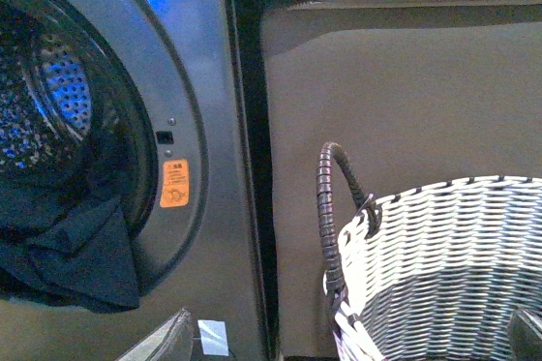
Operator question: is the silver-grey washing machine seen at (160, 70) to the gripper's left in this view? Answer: Yes
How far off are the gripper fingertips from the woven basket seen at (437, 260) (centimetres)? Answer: 41.5 cm
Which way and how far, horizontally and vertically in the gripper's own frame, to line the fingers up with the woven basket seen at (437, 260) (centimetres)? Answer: 15.2 cm to the right; 20.5 cm down
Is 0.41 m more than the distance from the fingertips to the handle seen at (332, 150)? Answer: Yes
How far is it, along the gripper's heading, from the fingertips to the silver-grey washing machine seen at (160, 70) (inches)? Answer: 14.0 in
